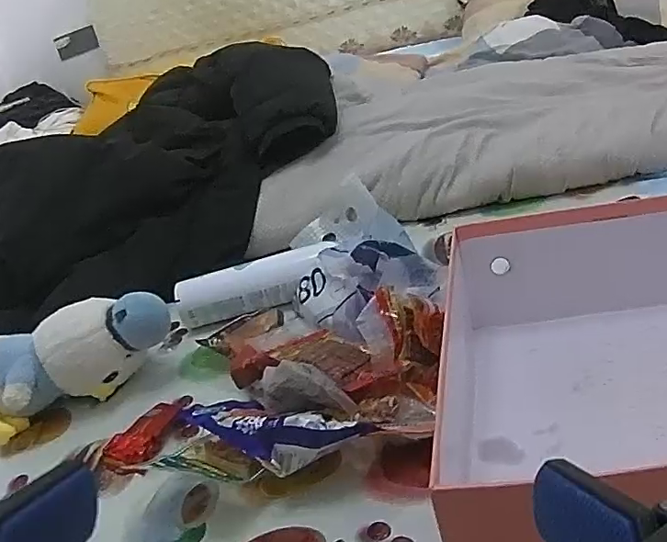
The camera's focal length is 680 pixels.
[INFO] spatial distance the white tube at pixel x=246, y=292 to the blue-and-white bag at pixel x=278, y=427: 277 mm
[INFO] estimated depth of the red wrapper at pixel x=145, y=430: 645 mm
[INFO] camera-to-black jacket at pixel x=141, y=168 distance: 928 mm
